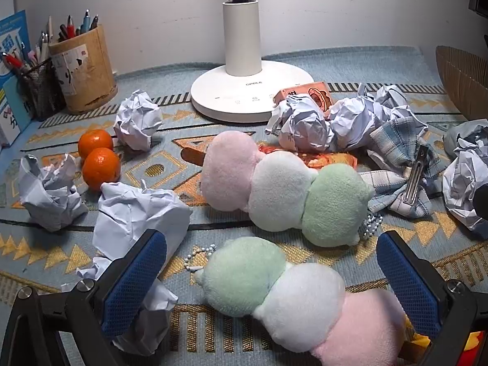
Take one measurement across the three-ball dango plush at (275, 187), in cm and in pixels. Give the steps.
Real size ≈ 10.9 cm
Edges: (203, 165), (366, 215)
Size in the image = √((366 − 203)² + (215 − 165)²) = 170 px
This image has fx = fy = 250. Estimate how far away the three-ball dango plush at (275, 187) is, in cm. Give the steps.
Depth = focal length × real size / size in the image = 250 × 10.9 / 170 = 16.0 cm
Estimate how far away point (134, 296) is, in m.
0.075
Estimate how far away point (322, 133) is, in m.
0.189
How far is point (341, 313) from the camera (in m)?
0.103
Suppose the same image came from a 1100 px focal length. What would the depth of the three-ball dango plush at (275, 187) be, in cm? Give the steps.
Depth = focal length × real size / size in the image = 1100 × 10.9 / 170 = 70.5 cm
